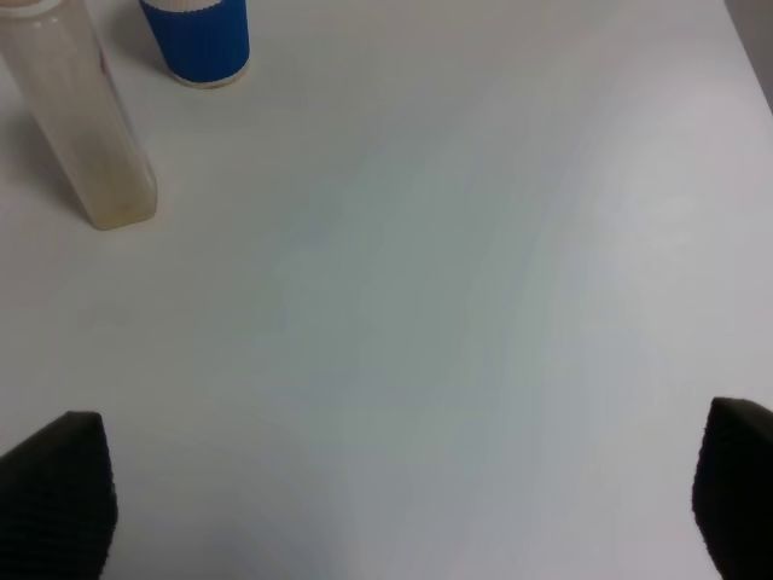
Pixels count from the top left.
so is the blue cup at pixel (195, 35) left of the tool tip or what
yes

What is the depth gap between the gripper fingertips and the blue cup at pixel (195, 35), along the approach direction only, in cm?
38.5 cm more.

